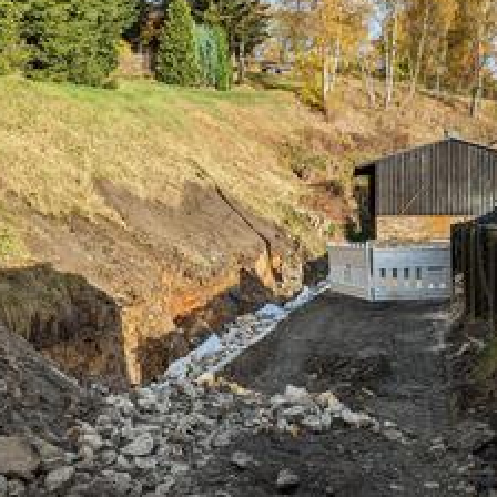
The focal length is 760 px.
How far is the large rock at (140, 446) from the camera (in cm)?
724.6
